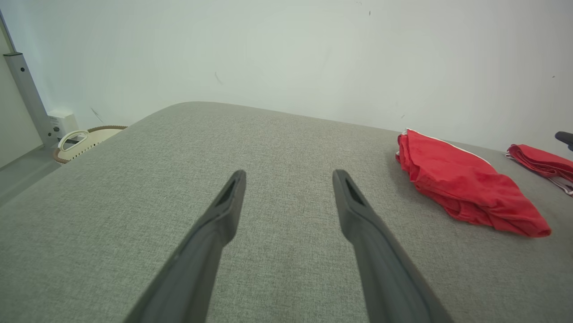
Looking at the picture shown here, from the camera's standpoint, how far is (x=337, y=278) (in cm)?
18.0

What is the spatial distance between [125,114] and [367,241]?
2.836 ft

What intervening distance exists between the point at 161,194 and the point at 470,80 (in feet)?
2.49

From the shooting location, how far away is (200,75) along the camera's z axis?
0.63 metres

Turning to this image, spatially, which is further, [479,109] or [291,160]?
[479,109]

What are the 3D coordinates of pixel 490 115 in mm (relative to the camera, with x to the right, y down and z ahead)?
(598, -119, 596)

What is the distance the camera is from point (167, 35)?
583 mm

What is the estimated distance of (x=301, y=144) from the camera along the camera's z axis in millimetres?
345

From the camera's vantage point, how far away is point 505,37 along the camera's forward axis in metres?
0.50

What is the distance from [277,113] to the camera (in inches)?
18.99

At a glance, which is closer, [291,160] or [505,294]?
[505,294]

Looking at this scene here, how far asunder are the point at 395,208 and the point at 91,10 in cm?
87.5

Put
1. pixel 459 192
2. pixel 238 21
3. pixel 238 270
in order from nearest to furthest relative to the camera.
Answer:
1. pixel 238 270
2. pixel 459 192
3. pixel 238 21

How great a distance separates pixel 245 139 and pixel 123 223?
0.19 meters

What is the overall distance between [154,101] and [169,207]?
589mm

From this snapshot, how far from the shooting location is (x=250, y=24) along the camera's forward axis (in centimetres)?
55.3

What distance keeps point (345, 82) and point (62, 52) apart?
34.01 inches

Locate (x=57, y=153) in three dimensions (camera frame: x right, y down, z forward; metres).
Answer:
(-0.634, -0.008, 0.574)

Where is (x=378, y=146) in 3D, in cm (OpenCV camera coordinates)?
(16.5, -1.7, 37.5)

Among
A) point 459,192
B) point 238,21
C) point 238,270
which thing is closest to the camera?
point 238,270

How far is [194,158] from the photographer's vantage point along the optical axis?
0.945 ft

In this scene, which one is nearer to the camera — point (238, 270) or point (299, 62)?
point (238, 270)

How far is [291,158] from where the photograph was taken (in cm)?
30.7
